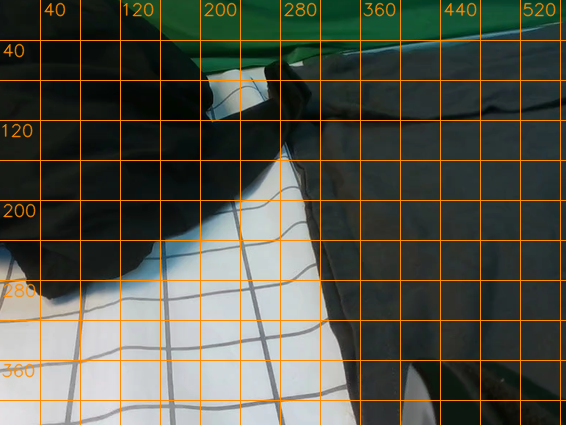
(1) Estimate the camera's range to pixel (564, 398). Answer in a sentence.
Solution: I'd estimate 28.5 centimeters.
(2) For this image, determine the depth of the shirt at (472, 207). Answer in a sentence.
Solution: I'd estimate 39.9 centimeters.
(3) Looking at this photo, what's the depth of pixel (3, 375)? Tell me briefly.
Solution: Looks like 31.3 centimeters.
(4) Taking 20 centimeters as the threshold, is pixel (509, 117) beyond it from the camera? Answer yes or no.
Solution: Yes
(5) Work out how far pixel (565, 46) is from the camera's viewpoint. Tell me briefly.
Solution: 57.6 centimeters.
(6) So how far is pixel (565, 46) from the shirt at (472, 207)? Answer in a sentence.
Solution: My estimate is 25.3 centimeters.
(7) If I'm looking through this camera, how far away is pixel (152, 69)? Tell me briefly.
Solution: About 43.8 centimeters.
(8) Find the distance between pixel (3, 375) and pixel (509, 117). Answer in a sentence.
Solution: The distance is about 36.2 centimeters.
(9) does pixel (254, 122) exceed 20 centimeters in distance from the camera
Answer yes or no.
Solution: Yes
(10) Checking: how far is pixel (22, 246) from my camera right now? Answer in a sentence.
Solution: The depth is 35.9 centimeters.
